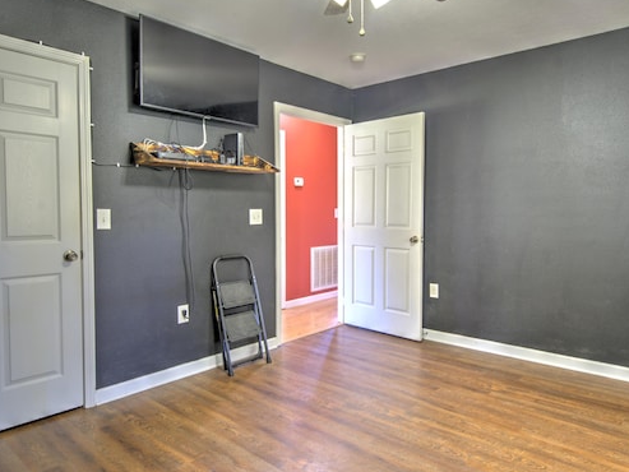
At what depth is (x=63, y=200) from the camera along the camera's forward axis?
2541mm

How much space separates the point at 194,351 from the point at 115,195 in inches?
48.0

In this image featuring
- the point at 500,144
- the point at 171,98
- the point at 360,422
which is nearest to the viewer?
the point at 360,422

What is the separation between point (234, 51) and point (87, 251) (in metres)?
1.71

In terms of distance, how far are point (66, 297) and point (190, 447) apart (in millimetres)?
1110

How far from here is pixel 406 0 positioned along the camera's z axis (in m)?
2.49

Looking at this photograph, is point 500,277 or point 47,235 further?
point 500,277

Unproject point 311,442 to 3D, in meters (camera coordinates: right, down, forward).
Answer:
(-0.01, 1.05, 2.24)

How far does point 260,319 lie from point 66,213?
5.03 feet

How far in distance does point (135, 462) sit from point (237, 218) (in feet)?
5.98

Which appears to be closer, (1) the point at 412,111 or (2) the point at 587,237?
(2) the point at 587,237

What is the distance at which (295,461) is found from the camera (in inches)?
81.6

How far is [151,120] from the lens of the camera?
9.57ft

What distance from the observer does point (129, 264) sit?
2830mm

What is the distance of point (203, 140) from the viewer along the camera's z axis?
10.5 feet

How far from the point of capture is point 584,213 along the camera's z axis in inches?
120

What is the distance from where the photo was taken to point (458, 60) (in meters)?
3.53

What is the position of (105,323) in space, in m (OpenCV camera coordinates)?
(-1.26, 0.53, 2.74)

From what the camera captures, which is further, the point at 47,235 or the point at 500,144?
the point at 500,144

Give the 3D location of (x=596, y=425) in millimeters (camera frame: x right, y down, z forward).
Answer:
(1541, 1035, 2326)

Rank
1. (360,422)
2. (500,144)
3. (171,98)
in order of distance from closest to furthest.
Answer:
(360,422) < (171,98) < (500,144)

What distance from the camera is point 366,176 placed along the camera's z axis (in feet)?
13.7

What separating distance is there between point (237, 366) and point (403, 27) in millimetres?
2658
